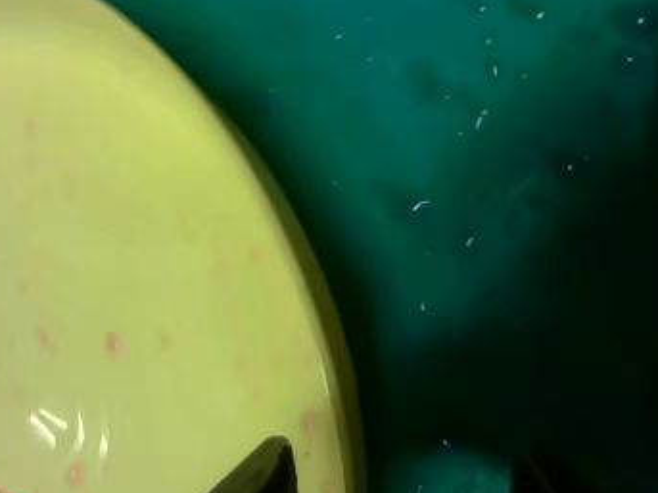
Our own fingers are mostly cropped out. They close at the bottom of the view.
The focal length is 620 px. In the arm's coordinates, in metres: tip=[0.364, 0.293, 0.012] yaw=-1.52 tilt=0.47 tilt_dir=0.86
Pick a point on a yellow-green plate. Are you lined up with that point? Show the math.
Yellow-green plate: at (64, 344)
Where the gripper would land: (432, 433)
Error right in the image ≈ -0.081 m
Error up in the image ≈ 0.009 m
Image right, in the arm's axes = (cos(yaw), sin(yaw)) = (cos(-1.52), sin(-1.52)) = (0.051, -0.999)
Image up, in the arm's axes = (-sin(yaw), cos(yaw)) = (0.999, 0.051)
Move = error right × image right + error up × image up = -0.081 × (0.051, -0.999) + 0.009 × (0.999, 0.051) = (0.005, 0.081) m
New position = tip + move = (0.364, 0.293) + (0.005, 0.081) = (0.369, 0.374) m
Length of the move = √(0.005² + 0.081²) = 0.081 m
Lined up (within 0.02 m)? 0.081 ≥ 0.02, so no
